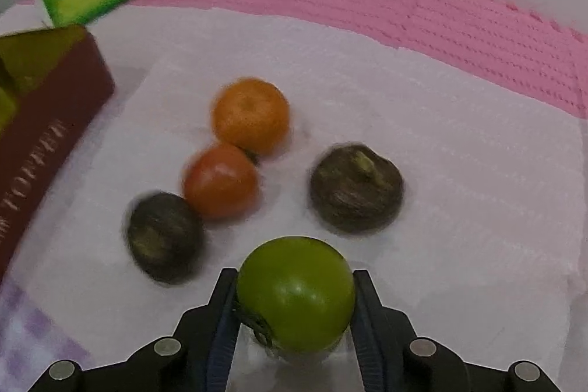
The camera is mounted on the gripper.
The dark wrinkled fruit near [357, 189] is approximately 3.9 cm in width.
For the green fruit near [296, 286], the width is 3.4 cm.
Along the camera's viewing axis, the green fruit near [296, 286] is 9.4 cm out.
